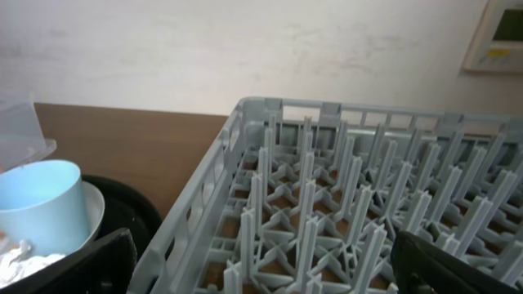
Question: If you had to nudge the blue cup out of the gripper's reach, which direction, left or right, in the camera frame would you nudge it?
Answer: left

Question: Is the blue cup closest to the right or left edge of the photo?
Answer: left

